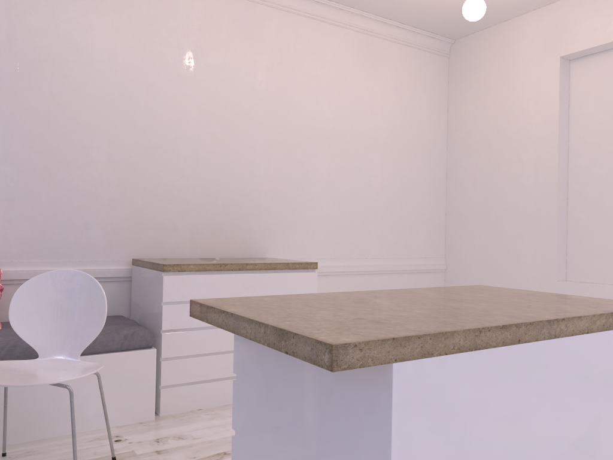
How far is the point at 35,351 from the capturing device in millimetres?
2551

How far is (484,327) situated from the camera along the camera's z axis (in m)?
1.07

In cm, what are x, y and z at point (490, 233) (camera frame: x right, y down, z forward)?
(164, 3, 473)

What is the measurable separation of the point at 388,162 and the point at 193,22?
2.03 metres

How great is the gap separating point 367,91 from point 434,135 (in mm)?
871

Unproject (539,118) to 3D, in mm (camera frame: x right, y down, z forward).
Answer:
(1910, -910, 4349)

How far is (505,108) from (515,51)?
0.48 metres

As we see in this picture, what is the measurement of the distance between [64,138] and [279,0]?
1965 millimetres

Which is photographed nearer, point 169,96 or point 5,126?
point 5,126

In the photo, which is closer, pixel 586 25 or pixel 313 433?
pixel 313 433

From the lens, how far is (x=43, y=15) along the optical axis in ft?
10.7

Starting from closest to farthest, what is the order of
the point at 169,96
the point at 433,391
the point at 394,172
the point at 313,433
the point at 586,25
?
the point at 433,391 < the point at 313,433 < the point at 169,96 < the point at 586,25 < the point at 394,172

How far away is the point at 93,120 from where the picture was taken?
3.41 m

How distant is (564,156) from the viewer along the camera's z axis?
425 cm

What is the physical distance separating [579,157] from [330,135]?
1.98m

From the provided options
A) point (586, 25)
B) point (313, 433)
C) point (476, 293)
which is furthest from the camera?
point (586, 25)

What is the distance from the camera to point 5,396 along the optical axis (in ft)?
7.63

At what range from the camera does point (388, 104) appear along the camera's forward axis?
4766 millimetres

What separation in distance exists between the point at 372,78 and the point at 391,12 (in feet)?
1.83

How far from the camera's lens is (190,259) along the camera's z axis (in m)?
3.51

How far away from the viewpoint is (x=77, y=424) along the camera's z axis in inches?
105

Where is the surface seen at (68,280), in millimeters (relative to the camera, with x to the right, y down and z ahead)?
(-1082, 230, 2415)

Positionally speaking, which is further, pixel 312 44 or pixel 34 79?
pixel 312 44
